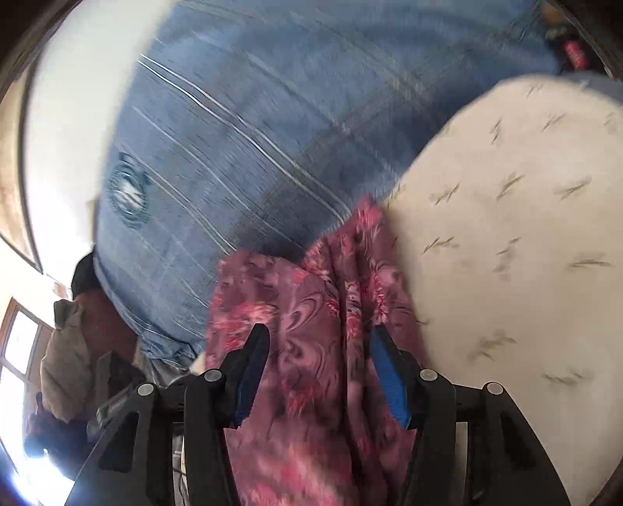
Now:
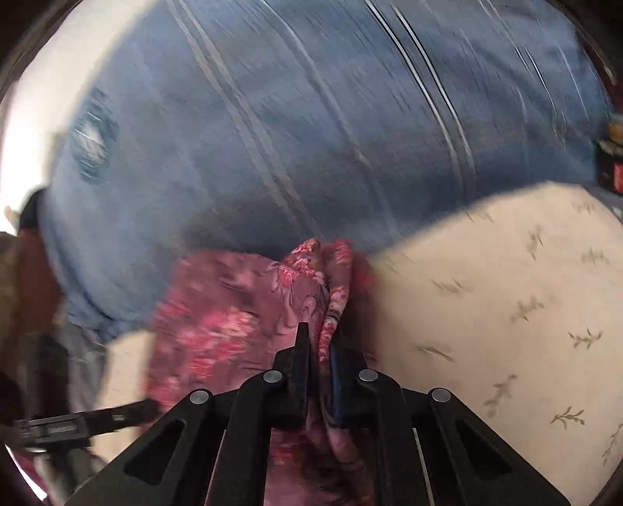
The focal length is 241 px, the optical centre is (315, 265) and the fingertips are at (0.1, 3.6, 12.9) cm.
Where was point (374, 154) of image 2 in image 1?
[353, 121]
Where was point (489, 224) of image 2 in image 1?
[454, 135]
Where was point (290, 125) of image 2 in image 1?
[285, 126]
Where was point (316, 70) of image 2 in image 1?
[284, 80]
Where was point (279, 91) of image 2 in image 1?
[266, 104]
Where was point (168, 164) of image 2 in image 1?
[200, 189]
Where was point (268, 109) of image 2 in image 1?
[264, 121]
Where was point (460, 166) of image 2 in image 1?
[420, 102]
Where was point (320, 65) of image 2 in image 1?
[286, 75]
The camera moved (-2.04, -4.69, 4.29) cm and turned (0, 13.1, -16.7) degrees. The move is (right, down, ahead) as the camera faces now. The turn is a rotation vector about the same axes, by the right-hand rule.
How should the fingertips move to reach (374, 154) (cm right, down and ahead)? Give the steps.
In image 1: (353, 121)
Lens distortion: too large to triangulate
Estimated depth ≈ 19.5 cm
Right of the camera ≈ 5.3 cm
Down from the camera ≈ -10.0 cm
From the fingertips = (right, down, depth) - fingertips = (5.3, -10.0, 19.5) - (0.1, 3.6, 12.9) = (5.2, -13.6, 6.6) cm
Would the fingertips close on that exact spot? no
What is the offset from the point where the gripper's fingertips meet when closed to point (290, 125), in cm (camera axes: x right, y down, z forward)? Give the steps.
In image 1: (285, 126)
Lens distortion: too large to triangulate
Estimated depth ≈ 19.4 cm
Right of the camera ≈ -2.3 cm
Down from the camera ≈ -12.9 cm
From the fingertips = (right, down, depth) - fingertips = (-2.3, -12.9, 19.4) - (0.1, 3.6, 12.9) = (-2.4, -16.5, 6.5) cm
Would the fingertips close on that exact spot? no
